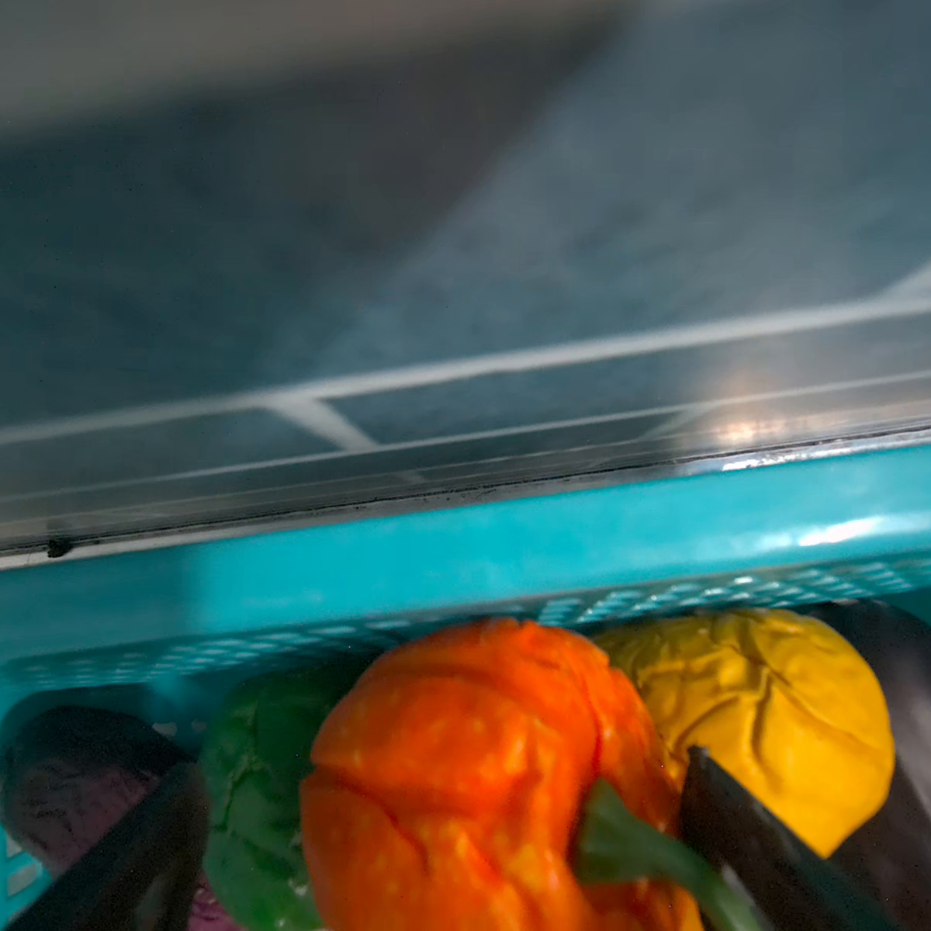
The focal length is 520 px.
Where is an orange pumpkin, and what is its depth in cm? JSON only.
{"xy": [465, 748], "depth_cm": 8.1}
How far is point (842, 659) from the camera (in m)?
0.111
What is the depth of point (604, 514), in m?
0.074
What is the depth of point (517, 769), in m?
0.080
